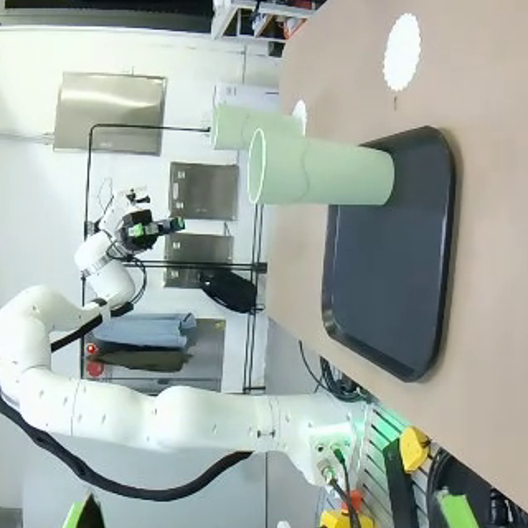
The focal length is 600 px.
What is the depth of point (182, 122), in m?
4.181
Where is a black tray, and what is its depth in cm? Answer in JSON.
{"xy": [386, 273], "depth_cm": 68.4}
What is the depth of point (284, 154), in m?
0.617
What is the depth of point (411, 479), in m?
0.915
